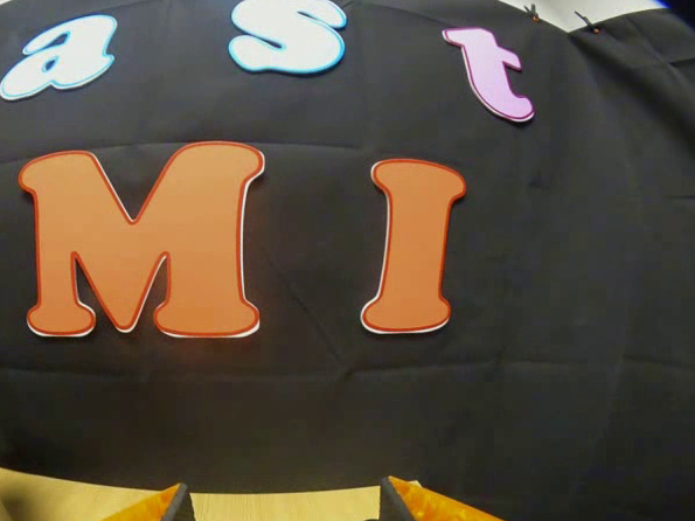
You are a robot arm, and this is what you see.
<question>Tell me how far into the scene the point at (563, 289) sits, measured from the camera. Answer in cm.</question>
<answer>Around 70.2 centimetres.</answer>
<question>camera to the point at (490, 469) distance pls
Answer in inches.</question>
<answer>Around 26.4 inches.</answer>
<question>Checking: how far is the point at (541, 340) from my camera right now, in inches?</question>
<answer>Around 27.1 inches.</answer>
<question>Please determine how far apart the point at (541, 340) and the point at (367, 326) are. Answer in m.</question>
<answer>Around 0.399 metres.</answer>
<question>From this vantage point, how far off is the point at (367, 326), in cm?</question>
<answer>Around 57.4 centimetres.</answer>
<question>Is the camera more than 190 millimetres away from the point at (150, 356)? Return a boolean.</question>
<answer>True</answer>
